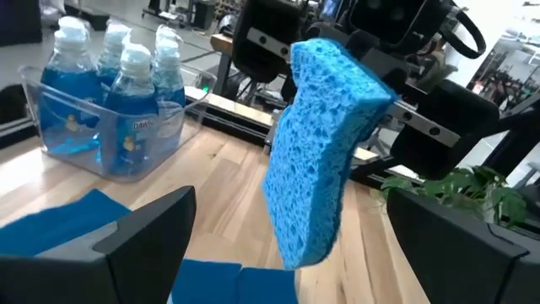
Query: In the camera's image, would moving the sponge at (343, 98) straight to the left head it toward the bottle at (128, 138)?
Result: yes
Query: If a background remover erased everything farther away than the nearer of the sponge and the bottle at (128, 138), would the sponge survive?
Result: yes
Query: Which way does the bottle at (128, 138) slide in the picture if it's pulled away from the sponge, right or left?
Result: left
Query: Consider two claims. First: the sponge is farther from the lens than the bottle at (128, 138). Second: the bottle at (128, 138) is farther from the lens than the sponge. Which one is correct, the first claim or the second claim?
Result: the second claim
